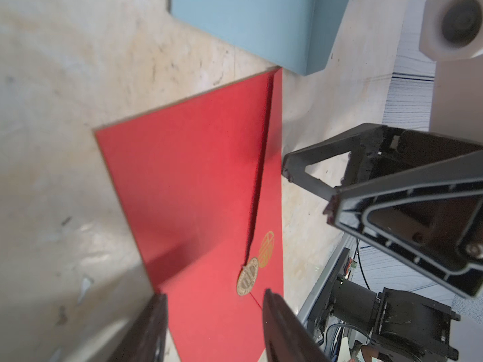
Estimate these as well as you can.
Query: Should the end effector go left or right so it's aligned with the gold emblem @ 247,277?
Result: Pretty sure it's right.
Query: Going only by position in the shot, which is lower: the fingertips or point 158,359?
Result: In the shot, point 158,359 appears lower than the fingertips.
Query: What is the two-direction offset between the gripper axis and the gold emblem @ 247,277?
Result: Move the gripper 1.0 inches to the right and 1.4 inches down.
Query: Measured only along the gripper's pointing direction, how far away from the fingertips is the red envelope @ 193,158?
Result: 0.8 inches or so.
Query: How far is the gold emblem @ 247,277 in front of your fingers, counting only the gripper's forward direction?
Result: I'd say 1.6 inches.
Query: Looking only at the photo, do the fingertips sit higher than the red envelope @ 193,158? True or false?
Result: False.
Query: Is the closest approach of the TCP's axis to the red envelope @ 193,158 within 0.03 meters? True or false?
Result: False.
